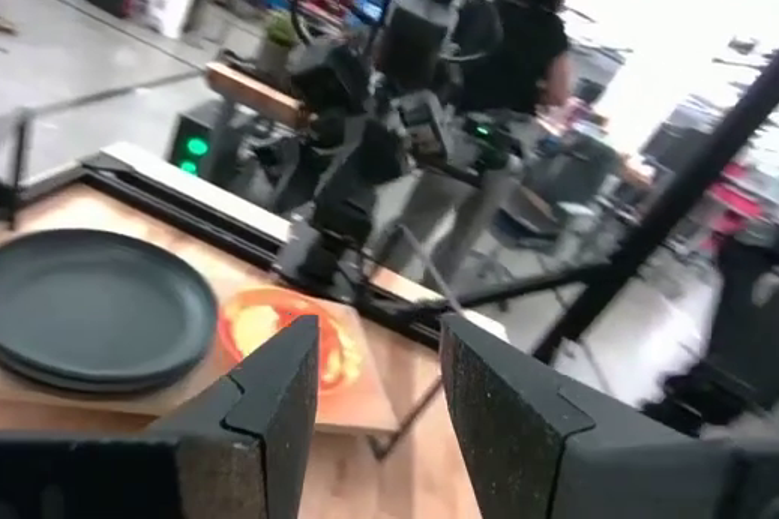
Does the translucent orange plate at (264, 308) lie on the left-hand or right-hand side of the gripper?
Answer:
Left.
In this picture, how far from the camera is the translucent orange plate at (264, 308)?
Answer:
53.6 centimetres.
